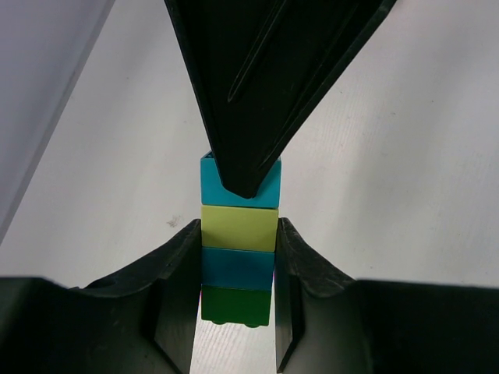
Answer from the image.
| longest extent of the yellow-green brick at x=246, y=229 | 3.1 centimeters |
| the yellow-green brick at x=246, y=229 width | 1.8 centimeters |
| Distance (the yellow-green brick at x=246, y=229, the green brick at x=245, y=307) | 3.8 centimeters |
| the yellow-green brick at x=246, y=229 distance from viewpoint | 12.5 centimeters |
